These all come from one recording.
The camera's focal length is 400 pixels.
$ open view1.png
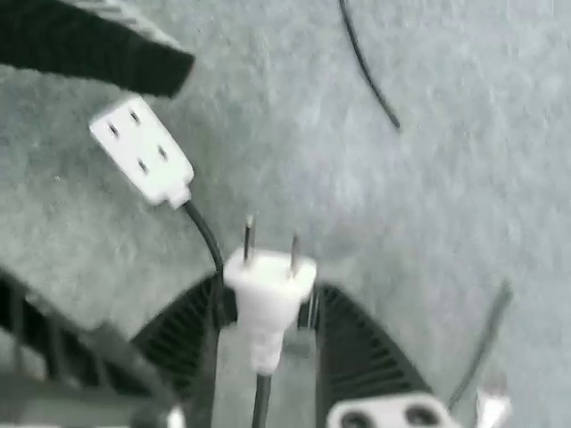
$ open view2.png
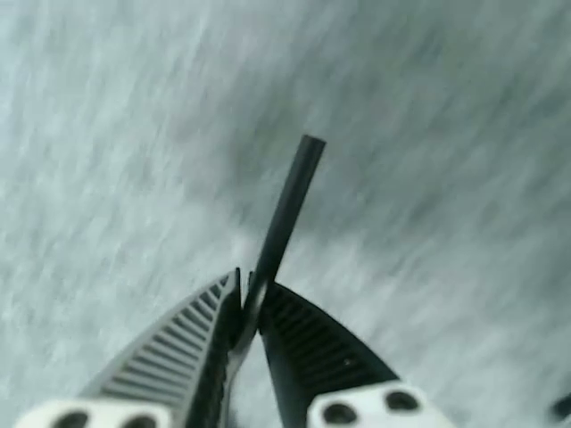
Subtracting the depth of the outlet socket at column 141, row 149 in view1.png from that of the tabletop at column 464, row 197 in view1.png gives 8.9 centimetres.
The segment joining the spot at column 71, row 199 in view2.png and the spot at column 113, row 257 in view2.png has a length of 3.0 centimetres.
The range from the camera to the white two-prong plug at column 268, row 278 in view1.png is 11.0 centimetres.
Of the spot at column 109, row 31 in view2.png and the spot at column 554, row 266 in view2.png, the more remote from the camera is the spot at column 109, row 31 in view2.png.
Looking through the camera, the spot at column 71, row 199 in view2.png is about 16.8 centimetres away.
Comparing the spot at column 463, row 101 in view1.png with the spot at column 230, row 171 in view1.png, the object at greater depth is the spot at column 463, row 101 in view1.png.
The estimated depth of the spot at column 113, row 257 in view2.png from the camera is 16.8 centimetres.
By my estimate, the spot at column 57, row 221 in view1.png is 20.9 centimetres from the camera.
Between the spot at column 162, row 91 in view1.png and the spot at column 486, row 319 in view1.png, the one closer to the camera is the spot at column 162, row 91 in view1.png.
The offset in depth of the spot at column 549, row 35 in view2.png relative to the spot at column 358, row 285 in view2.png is -3.1 centimetres.
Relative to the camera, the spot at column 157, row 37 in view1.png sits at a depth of 10.3 centimetres.
